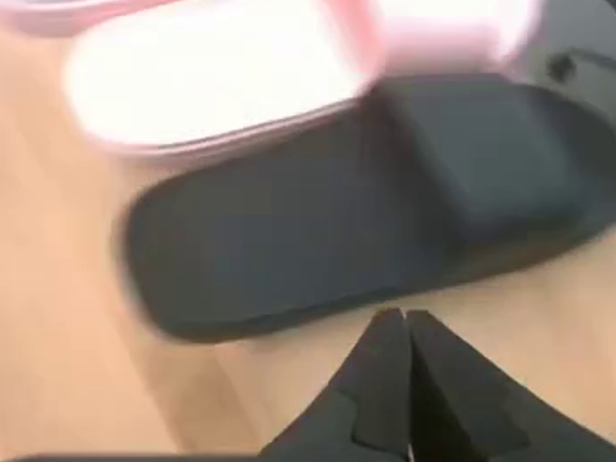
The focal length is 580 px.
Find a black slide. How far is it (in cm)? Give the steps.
Location: (375, 214)
Opposite edges: (123, 258), (613, 133)
Apparent size = √((613 − 123)² + (258 − 133)²) = 506 px
Real size ≈ 22.9 cm
Distance from the camera = focal length × real size ÷ apparent size = 580 × 22.9 ÷ 506 = 26.2 cm
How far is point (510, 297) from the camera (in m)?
0.43
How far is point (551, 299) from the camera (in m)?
0.43
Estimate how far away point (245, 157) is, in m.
0.26
